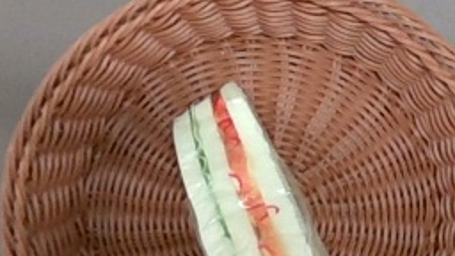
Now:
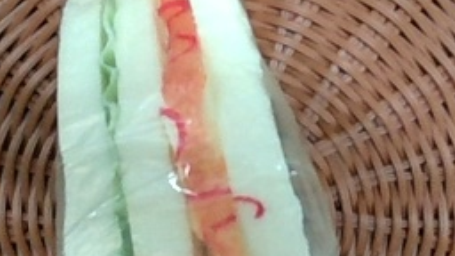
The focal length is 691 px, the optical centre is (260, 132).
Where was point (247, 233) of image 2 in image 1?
[273, 219]
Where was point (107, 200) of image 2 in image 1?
[215, 216]
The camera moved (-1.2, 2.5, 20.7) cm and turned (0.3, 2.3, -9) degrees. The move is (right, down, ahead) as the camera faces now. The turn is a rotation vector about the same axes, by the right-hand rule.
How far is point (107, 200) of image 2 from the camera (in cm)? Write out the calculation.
In image 1: (215, 216)
Lens distortion: small
With the camera's turn undone = (215, 216) rotated by (-0.3, -2.3, 9) degrees = (174, 210)
Shift in x = 174 - 107 = 67 px
Pixels from centre = 174 - 260 = -86 px
Depth = (focal length * move right - pixels from centre * move ahead) / shift = (691 * (-1.2) - (-86) * 20.7) / 67 = (-829.2 - (-1780.2)) / 67 = 951 / 67 = 14.2 cm
